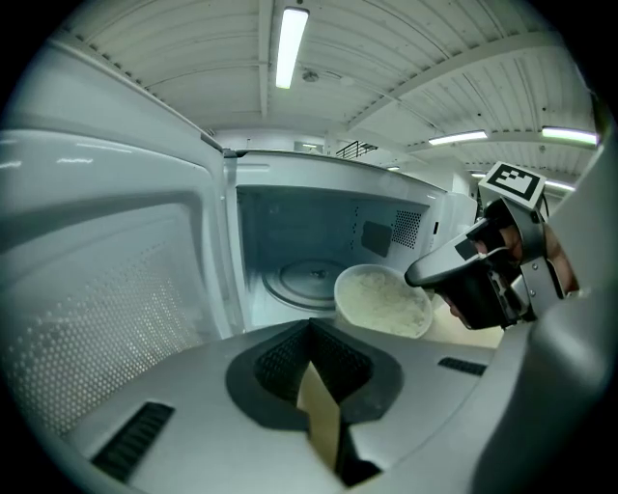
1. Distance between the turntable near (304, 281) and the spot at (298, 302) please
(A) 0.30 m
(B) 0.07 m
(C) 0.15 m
(B) 0.07 m
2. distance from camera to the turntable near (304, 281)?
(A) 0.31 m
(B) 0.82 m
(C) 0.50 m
(A) 0.31 m
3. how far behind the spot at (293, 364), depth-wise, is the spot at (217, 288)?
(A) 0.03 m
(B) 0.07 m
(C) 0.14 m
(A) 0.03 m
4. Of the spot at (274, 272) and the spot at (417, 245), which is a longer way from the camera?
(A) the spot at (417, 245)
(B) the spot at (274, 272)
(B) the spot at (274, 272)
